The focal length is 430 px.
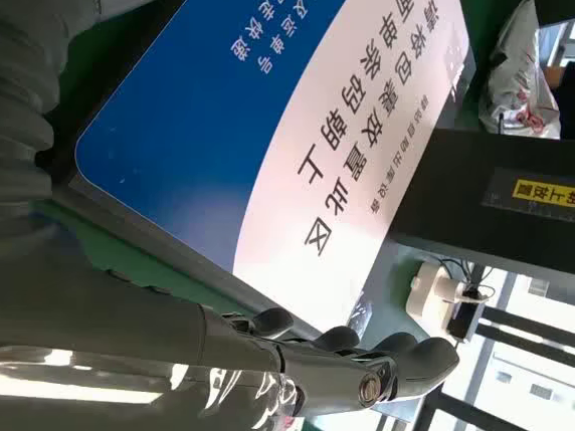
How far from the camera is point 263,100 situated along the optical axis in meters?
0.33

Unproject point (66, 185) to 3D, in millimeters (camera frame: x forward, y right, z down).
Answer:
(245, -116, -16)

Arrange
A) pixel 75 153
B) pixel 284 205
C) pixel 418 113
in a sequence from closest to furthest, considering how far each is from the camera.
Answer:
1. pixel 75 153
2. pixel 284 205
3. pixel 418 113

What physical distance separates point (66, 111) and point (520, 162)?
0.44m

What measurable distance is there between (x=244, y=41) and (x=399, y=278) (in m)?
0.46

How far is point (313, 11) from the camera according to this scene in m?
0.35

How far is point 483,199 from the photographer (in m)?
0.47

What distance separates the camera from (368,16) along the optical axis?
16.10 inches

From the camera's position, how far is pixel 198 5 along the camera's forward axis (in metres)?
0.28

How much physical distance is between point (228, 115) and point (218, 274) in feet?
0.39

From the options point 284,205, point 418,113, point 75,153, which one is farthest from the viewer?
point 418,113

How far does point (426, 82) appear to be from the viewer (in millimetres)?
520

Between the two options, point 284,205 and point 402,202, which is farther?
point 402,202

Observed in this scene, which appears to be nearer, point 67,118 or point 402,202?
point 67,118

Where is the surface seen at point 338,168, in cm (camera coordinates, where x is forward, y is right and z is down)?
(41.7, 5.0, -4.5)

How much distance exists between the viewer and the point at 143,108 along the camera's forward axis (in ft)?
0.87

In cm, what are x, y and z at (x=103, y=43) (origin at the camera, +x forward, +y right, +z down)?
(25.8, -10.2, -9.6)

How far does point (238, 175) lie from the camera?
329 mm

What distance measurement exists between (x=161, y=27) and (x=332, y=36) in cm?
16.4

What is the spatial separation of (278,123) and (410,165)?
0.24 meters

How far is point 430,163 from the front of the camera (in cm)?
53.3

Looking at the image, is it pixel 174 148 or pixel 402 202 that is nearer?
pixel 174 148

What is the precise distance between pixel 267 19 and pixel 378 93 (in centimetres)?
16.5
